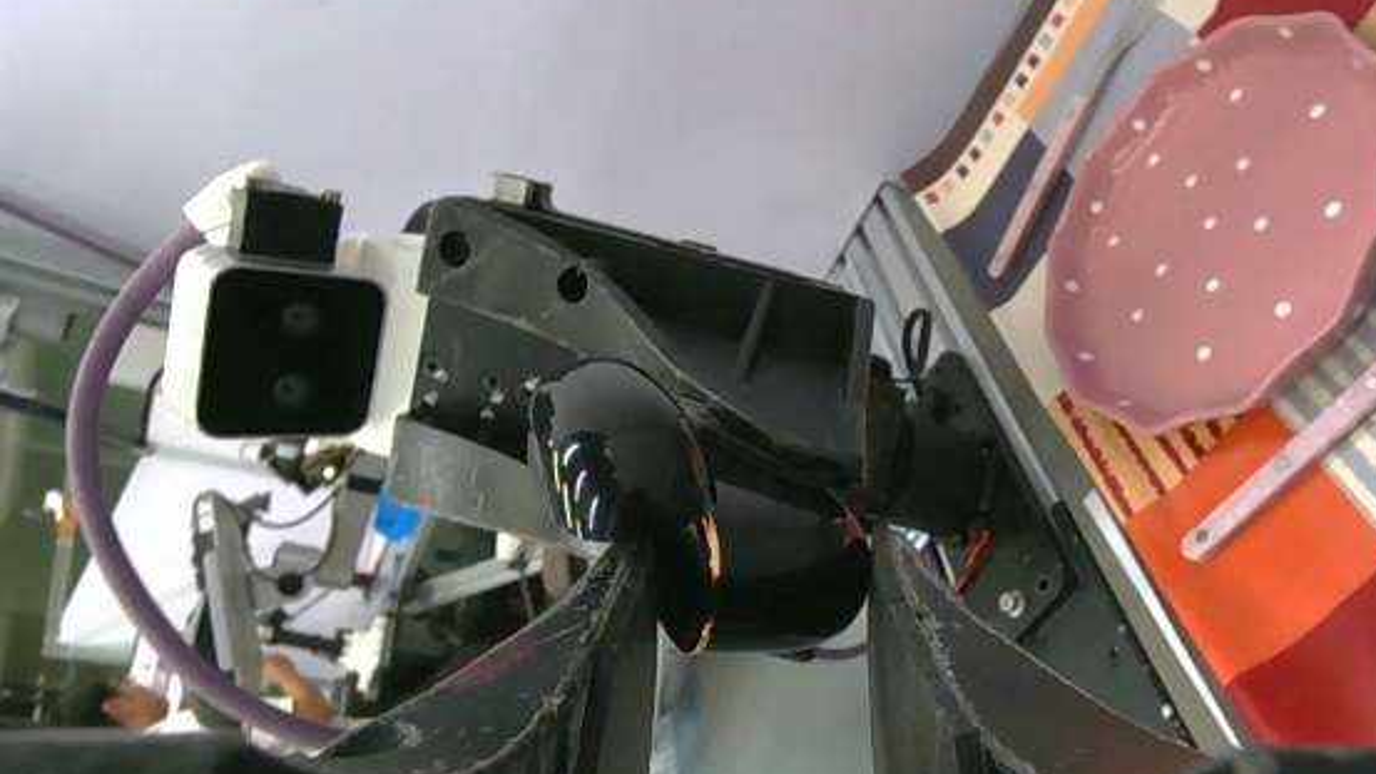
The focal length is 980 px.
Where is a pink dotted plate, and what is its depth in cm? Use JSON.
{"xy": [1222, 222], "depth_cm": 44.5}
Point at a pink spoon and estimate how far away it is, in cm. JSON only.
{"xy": [1305, 466], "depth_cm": 38.1}
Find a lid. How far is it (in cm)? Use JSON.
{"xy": [605, 486], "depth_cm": 13.7}
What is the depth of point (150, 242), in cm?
70.5
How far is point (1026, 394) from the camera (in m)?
0.552
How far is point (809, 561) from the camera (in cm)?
13.9
